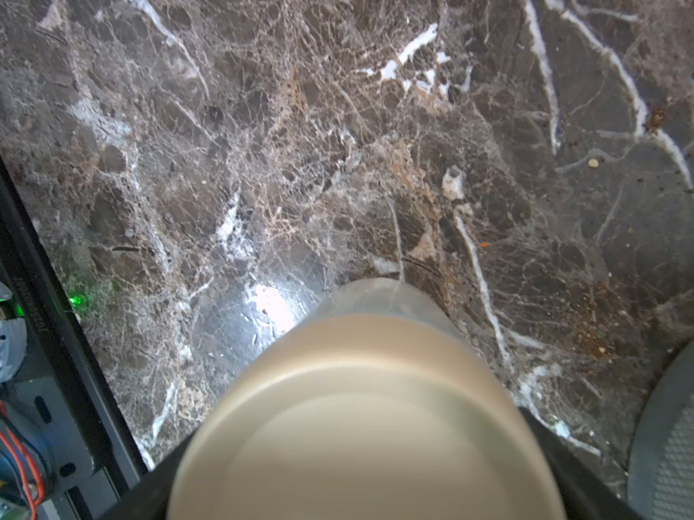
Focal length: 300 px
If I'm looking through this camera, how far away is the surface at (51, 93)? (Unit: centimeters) Looks like 19.0 centimeters.
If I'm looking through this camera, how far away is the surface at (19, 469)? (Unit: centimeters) Looks like 17.8 centimeters.
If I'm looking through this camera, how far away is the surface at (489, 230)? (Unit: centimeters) Looks like 15.8 centimeters.
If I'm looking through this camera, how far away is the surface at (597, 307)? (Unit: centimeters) Looks like 15.2 centimeters.
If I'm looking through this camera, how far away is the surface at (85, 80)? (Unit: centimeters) Looks like 18.7 centimeters.
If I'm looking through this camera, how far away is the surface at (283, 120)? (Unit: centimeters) Looks like 17.1 centimeters.
